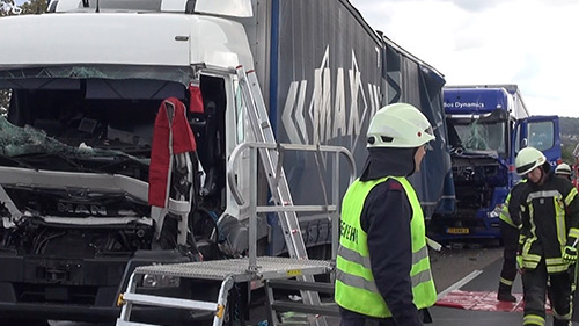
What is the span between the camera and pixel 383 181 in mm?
4365

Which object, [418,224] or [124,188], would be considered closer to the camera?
[418,224]

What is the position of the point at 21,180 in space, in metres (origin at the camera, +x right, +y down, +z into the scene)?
(-2.02, 0.13, 7.41)

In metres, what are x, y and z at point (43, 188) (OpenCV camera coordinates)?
(-1.87, 0.19, 7.47)

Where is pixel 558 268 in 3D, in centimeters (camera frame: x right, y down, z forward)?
(239, 94, 894)

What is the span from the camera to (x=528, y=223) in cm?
906

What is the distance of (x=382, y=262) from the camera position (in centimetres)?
418

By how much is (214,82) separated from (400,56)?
318 inches

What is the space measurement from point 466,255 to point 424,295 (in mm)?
14869

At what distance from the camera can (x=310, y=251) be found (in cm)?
1077

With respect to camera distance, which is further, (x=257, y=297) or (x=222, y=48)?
(x=257, y=297)

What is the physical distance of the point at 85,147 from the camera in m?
7.29

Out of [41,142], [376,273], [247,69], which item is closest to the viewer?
[376,273]

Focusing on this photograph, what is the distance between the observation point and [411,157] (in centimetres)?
447

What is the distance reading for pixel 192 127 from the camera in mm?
8335

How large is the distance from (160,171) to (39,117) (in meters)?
1.89

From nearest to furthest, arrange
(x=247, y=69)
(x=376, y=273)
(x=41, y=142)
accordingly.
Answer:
(x=376, y=273) → (x=41, y=142) → (x=247, y=69)

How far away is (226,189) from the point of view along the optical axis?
814 cm

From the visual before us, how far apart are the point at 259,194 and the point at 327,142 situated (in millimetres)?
2356

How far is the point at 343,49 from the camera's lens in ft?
38.6

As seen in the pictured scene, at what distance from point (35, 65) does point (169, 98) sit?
118 centimetres

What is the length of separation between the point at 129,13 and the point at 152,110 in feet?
2.68

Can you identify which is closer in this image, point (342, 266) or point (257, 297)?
point (342, 266)
